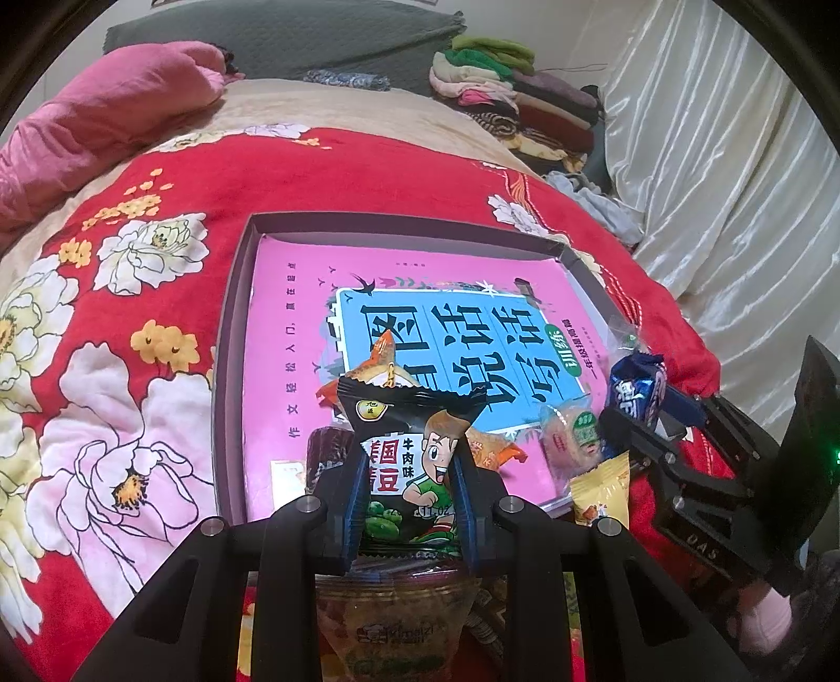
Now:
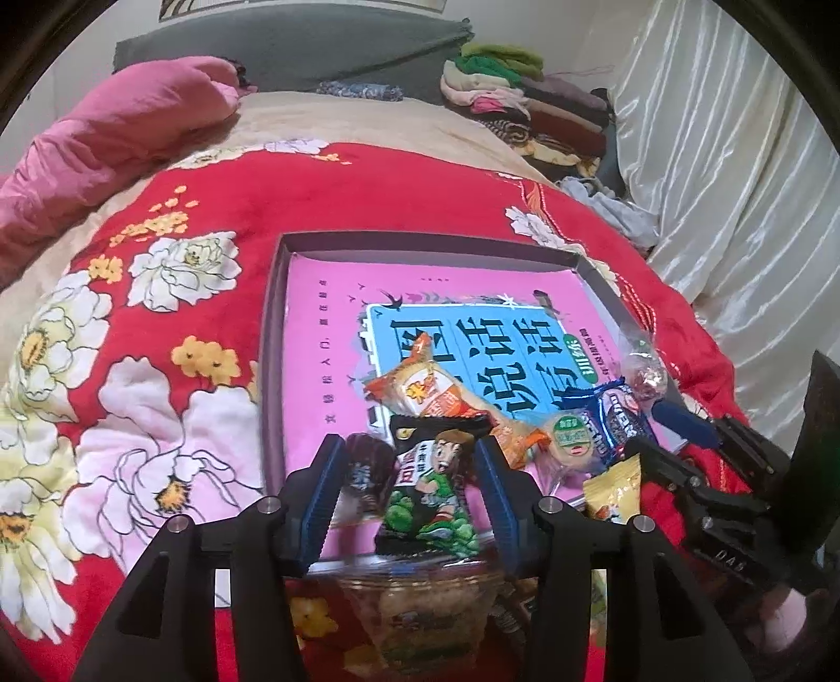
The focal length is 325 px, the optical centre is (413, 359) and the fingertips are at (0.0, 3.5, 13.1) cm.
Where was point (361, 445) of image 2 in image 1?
[326, 439]
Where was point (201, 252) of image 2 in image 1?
[169, 234]
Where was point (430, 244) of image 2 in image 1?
[408, 228]
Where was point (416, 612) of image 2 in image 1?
[381, 626]
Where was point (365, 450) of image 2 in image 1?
[324, 444]
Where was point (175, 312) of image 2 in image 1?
[137, 295]
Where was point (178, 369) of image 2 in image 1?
[137, 354]
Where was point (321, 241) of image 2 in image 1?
[292, 222]
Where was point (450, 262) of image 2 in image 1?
[427, 247]
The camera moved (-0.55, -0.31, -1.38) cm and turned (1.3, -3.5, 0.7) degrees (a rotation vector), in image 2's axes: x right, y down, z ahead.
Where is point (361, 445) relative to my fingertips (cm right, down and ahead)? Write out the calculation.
Same point in image 1: (326, 439)
Lens distortion: too large to triangulate
Depth ≈ 14.0 cm
Right of the camera ≈ -2.3 cm
Down from the camera ≈ 3.9 cm
From the fingertips = (right, down, depth) − fingertips = (-2.3, 3.9, 14.0) − (0.0, 3.5, 13.1) = (-2.3, 0.4, 0.9) cm
Would the fingertips close on that exact spot? maybe
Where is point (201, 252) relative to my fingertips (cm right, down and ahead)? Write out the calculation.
Same point in image 1: (169, 234)
Lens distortion: too large to triangulate
Depth ≈ 20.9 cm
Right of the camera ≈ -17.0 cm
Down from the camera ≈ -8.5 cm
From the fingertips = (right, down, depth) − fingertips = (-17.0, -8.5, 20.9) − (0.0, 3.5, 13.1) = (-17.0, -12.0, 7.8) cm
Would the fingertips close on that exact spot? no
